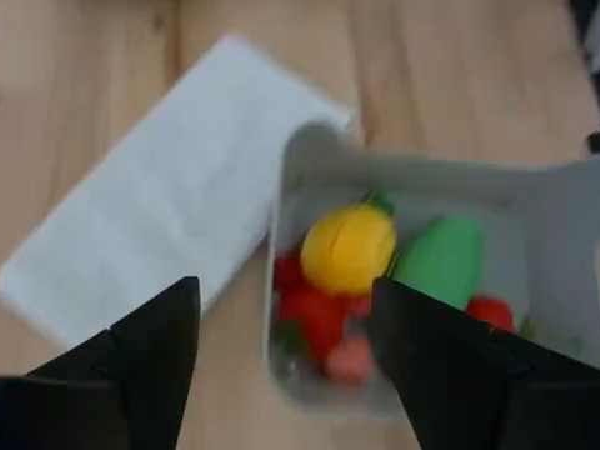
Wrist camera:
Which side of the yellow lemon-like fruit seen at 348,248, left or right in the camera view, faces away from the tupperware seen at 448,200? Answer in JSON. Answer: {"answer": "left"}
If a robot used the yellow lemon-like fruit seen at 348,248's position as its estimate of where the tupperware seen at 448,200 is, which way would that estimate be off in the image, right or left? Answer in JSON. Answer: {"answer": "left"}
